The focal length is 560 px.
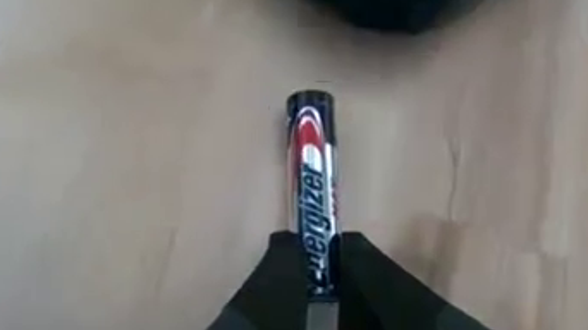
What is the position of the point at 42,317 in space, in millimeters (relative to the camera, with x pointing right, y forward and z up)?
(-45, 96, -27)

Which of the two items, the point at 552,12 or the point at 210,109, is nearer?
the point at 210,109

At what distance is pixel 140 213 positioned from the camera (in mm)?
105

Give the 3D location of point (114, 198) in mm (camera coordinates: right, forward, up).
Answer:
(-35, 105, -6)

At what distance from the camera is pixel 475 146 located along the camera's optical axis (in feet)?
0.407

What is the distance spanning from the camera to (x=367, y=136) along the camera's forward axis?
11.9cm

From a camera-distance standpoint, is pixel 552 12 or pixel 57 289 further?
pixel 552 12

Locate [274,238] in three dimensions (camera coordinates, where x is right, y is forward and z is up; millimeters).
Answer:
(-4, 103, -14)

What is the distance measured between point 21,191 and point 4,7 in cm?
4.0

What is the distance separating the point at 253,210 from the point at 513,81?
0.069 metres

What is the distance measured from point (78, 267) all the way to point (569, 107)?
113 mm

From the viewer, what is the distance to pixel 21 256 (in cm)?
9.9

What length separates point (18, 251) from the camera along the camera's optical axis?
99 mm

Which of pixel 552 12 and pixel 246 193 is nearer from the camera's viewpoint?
pixel 246 193

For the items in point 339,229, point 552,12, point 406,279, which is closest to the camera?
point 406,279

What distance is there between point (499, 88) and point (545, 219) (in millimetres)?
31

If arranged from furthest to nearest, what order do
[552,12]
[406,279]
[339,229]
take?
[552,12], [339,229], [406,279]

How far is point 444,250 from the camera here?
0.377 feet

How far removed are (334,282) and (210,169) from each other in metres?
0.036

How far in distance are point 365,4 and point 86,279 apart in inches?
2.98

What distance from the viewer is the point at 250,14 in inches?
4.85

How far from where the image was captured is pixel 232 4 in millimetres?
123

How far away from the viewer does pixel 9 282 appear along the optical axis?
0.318 ft
